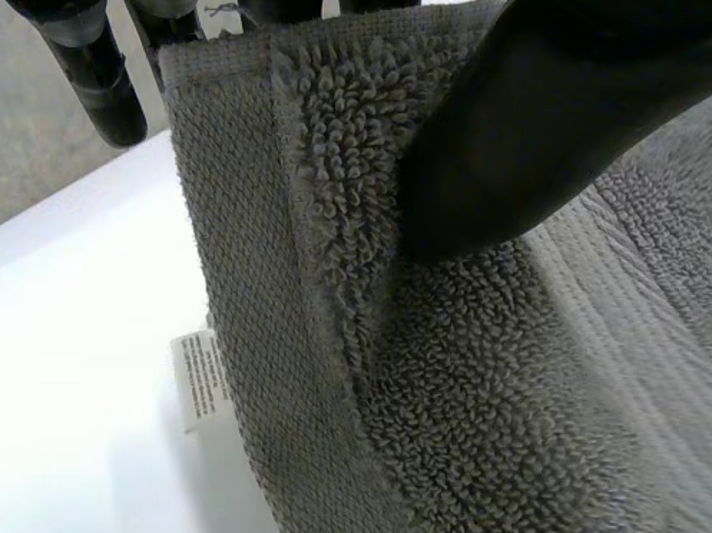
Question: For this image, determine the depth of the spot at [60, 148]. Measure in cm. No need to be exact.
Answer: Roughly 59 cm

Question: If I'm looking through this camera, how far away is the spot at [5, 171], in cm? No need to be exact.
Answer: Roughly 57 cm

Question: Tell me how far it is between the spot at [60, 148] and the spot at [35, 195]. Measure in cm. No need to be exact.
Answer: Roughly 6 cm

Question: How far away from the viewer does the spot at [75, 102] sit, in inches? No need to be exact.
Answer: Roughly 23 in

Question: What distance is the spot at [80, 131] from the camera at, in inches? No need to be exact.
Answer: Roughly 23 in

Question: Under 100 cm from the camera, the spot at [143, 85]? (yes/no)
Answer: Yes

